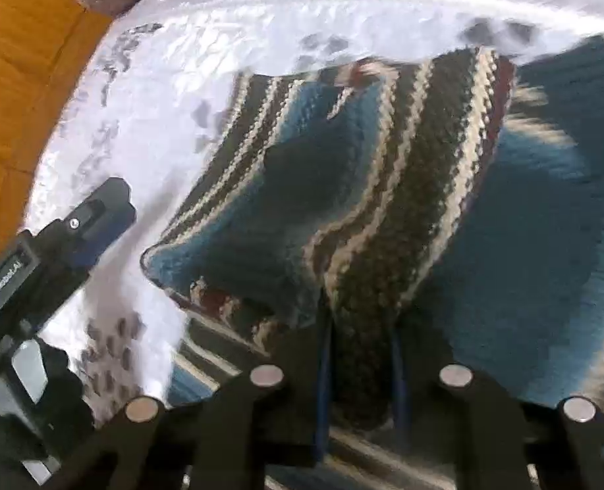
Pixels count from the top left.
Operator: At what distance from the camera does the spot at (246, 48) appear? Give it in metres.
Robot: 0.328 metres.
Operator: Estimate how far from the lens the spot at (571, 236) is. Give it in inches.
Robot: 5.6 inches.
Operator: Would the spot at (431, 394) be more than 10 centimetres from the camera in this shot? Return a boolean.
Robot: False
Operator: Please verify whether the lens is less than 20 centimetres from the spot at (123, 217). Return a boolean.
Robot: False
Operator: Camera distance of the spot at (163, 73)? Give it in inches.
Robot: 16.1 inches.
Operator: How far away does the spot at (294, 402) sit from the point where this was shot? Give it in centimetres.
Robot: 7.7 centimetres.
